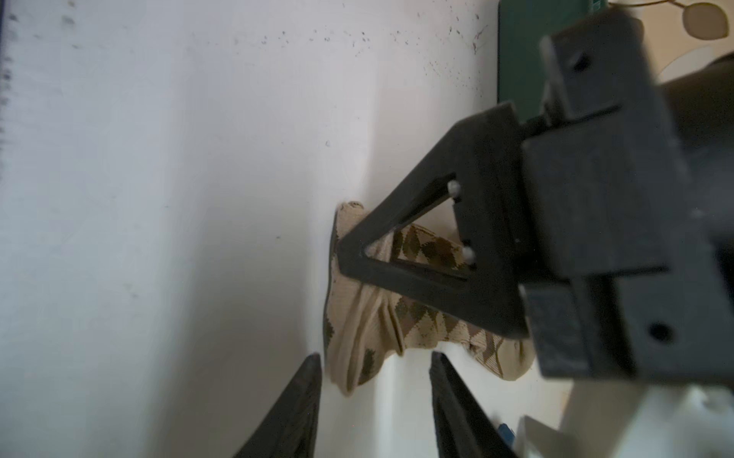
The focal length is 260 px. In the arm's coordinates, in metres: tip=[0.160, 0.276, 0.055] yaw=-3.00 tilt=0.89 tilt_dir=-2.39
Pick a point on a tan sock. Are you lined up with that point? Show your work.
Tan sock: at (375, 323)
Spot straight below the gripper: (301, 330)
Error right in the picture ≈ 0.034 m
Error up in the picture ≈ -0.002 m
Picture right, in the arm's axes = (cos(yaw), sin(yaw)) = (cos(-3.00), sin(-3.00)) = (-0.990, -0.141)
Picture up, in the arm's axes = (-sin(yaw), cos(yaw)) = (0.141, -0.990)
Move = error right × picture right + error up × picture up = 0.034 × (-0.990, -0.141) + (-0.002) × (0.141, -0.990) = (-0.034, -0.003) m
Goal = tip + move = (0.160, 0.276) + (-0.034, -0.003) = (0.126, 0.273) m
Distance to move = √((-0.034)² + (-0.003)²) = 0.034 m
Lined up (within 0.02 m)? 0.034 ≥ 0.02, so no
